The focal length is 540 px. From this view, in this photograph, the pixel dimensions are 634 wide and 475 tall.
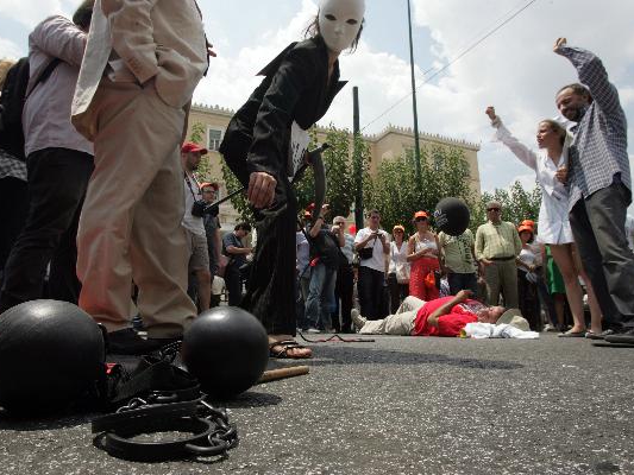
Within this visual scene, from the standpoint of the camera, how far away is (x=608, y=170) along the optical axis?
3.86 m

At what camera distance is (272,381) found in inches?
79.9

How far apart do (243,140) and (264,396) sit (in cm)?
172

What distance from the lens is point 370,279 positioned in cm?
866

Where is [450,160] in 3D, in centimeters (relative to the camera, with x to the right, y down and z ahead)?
(630, -363, 2534)

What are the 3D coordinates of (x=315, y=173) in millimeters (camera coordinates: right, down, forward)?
(-8, -408, 3440)

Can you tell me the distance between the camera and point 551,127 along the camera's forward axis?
4930mm

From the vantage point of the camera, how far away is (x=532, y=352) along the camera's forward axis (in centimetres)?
329

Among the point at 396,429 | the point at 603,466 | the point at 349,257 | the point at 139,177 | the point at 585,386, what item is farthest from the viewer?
the point at 349,257

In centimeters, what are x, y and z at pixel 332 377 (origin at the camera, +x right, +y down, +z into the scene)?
(6, 55, 212)

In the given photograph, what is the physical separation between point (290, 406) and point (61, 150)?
212 cm

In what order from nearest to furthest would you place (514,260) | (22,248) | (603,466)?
(603,466), (22,248), (514,260)

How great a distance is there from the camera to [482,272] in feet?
27.0

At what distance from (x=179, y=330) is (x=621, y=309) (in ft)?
9.56

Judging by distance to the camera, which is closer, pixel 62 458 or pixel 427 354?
pixel 62 458

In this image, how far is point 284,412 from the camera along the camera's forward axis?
1.51 meters

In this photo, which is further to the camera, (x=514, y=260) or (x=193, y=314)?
(x=514, y=260)

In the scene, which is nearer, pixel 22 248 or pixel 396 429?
pixel 396 429

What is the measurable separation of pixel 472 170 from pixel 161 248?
50.8 meters

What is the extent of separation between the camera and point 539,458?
1.10m

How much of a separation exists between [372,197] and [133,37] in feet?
78.3

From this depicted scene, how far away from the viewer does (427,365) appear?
2.51m

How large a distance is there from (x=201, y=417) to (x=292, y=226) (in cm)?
166
